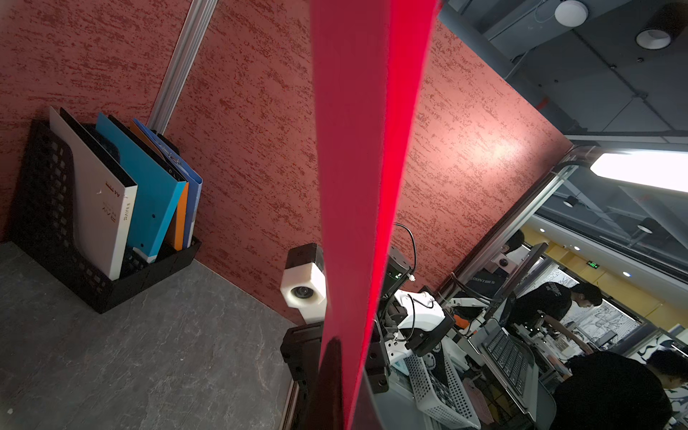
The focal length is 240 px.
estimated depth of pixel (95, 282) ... 20.0in.
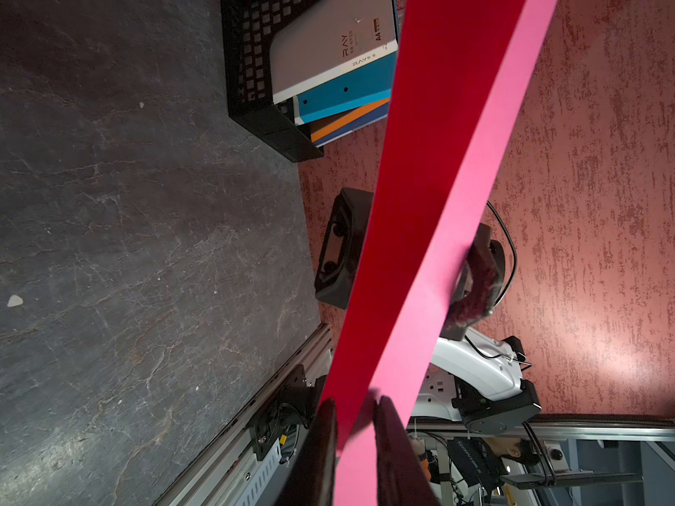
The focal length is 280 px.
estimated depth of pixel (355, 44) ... 17.3in.
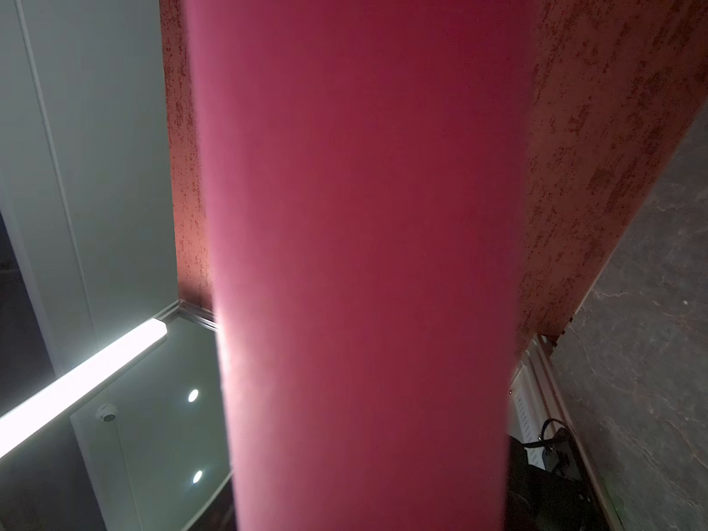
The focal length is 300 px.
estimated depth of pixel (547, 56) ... 18.2in.
